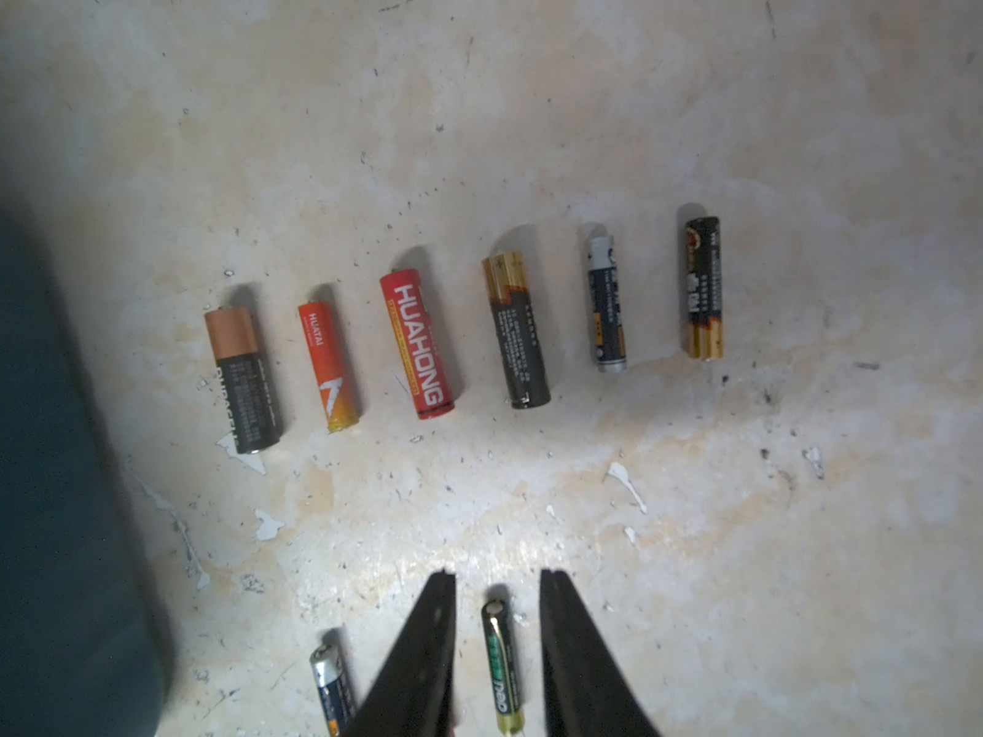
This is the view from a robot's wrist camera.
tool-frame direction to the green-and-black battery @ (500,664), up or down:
down
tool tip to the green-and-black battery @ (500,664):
8cm
